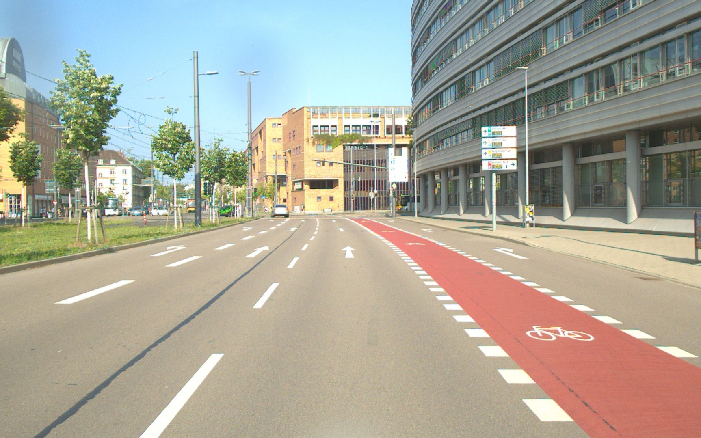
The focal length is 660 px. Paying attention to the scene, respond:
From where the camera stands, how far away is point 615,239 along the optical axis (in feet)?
77.7

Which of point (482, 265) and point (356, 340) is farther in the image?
point (482, 265)

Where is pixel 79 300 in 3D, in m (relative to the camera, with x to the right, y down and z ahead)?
(-4.12, 1.18, 10.10)

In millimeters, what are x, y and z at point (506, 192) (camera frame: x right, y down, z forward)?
(11544, -1891, 48094)

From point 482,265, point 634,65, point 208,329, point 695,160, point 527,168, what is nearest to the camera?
point 208,329

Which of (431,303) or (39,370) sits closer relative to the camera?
(39,370)

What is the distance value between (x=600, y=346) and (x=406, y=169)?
2762 inches

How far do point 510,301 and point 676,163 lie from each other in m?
24.1

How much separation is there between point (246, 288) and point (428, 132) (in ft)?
172

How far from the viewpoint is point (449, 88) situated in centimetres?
5362

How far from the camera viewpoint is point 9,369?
19.7 ft

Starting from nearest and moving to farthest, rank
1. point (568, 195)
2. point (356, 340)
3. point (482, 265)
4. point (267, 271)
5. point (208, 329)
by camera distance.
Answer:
point (356, 340)
point (208, 329)
point (267, 271)
point (482, 265)
point (568, 195)

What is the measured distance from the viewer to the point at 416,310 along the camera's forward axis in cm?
945

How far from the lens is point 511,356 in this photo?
6693 mm

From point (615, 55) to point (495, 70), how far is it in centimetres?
1491

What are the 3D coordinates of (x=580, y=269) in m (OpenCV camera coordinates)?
(5.38, 1.13, 15.23)

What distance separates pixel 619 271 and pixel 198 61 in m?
29.1

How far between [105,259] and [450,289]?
380 inches

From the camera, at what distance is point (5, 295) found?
1064cm

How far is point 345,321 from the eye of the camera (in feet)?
28.0

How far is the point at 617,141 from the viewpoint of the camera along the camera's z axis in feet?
101

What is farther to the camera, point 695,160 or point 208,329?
point 695,160

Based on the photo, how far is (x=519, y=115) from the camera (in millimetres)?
39294
